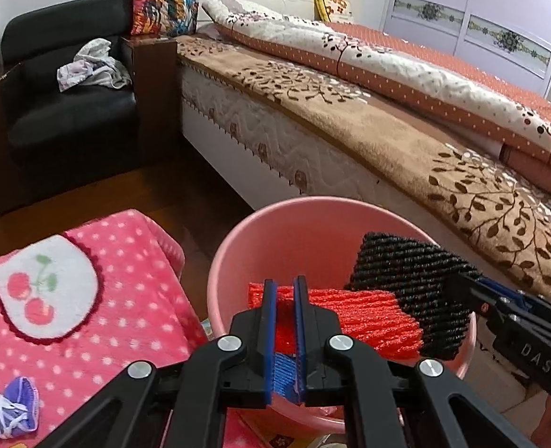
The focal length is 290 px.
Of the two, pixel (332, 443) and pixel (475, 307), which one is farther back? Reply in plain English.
I think pixel (332, 443).
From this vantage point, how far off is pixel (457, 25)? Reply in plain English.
Depth: 176.3 cm.
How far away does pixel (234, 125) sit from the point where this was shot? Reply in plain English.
82.8 cm from the camera.
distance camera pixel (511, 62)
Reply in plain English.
The depth is 153.1 cm.
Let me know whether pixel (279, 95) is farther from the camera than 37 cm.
Yes
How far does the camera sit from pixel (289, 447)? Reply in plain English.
Roughly 29.5 cm.
